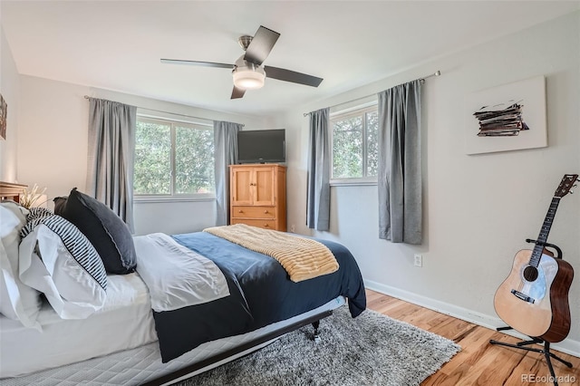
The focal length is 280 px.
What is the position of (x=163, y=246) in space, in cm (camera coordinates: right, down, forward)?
(-94, 40, 206)

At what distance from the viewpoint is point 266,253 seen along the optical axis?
188 centimetres

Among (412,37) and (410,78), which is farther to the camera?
(410,78)

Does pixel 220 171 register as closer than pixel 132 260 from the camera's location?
No

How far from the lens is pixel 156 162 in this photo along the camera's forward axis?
390 cm

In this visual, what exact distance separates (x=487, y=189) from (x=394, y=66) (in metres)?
1.48

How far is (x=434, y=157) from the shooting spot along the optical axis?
8.78 ft

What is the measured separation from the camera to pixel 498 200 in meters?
2.27

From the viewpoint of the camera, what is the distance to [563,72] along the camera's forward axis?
78.1 inches

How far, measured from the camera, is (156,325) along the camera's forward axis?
1.25 metres

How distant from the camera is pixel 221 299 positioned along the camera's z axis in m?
1.43

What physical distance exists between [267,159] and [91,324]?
3.32 m

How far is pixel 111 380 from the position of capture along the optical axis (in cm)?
118

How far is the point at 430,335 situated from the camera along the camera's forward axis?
2117mm

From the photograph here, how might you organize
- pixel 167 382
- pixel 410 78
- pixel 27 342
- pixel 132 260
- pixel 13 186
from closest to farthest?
pixel 27 342 → pixel 167 382 → pixel 132 260 → pixel 13 186 → pixel 410 78

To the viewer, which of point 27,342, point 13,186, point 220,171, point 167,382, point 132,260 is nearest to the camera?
point 27,342

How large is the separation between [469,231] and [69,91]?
14.7 feet

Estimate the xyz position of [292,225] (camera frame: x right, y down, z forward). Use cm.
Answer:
(4, 50, 433)

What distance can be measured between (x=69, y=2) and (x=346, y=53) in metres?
2.11

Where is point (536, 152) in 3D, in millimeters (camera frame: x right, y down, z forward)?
(1861, -304, 2090)

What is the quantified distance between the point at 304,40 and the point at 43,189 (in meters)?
3.15

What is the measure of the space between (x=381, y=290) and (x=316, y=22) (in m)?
2.74
